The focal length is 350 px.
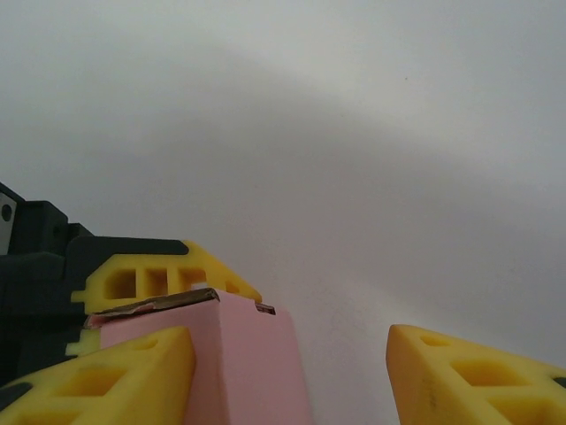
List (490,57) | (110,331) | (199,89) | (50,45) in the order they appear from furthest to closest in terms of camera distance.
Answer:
(50,45) → (199,89) → (490,57) → (110,331)

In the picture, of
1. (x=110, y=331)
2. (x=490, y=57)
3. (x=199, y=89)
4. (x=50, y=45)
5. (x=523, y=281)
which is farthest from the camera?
(x=50, y=45)

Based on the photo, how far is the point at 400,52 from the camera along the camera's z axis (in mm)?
211

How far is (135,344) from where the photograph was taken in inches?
3.18

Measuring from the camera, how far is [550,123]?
0.590ft

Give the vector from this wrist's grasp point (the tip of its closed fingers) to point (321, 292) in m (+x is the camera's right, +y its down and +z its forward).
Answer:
(0.018, 0.007, 0.090)

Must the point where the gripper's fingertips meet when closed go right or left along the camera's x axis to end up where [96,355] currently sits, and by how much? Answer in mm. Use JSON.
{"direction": "left", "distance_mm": 43}

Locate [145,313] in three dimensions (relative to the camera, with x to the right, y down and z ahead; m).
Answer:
(-0.039, 0.029, 0.097)

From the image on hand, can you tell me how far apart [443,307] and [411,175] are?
0.231 ft

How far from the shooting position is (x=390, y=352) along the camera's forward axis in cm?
9.4

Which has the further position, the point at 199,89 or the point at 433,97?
the point at 199,89

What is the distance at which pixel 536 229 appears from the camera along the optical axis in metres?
0.17

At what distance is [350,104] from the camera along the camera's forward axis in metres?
0.21

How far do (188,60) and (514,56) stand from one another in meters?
0.21

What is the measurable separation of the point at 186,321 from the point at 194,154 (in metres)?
0.15

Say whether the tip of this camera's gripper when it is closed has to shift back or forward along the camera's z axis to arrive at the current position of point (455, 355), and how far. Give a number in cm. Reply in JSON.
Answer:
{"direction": "back", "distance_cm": 2.1}

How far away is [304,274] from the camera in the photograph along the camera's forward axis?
0.19 metres

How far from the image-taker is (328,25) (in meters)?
0.23

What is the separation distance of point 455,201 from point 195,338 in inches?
5.86

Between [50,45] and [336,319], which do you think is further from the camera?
[50,45]

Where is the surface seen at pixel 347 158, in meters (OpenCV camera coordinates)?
(0.036, -0.031, 0.201)

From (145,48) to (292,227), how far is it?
0.610ft

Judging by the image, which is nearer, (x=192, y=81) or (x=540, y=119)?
(x=540, y=119)

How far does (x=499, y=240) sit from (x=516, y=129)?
0.06 metres

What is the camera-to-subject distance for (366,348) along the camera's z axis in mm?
171

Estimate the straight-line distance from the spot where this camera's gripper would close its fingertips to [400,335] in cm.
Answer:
2.9

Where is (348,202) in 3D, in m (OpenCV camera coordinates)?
(0.036, -0.005, 0.193)
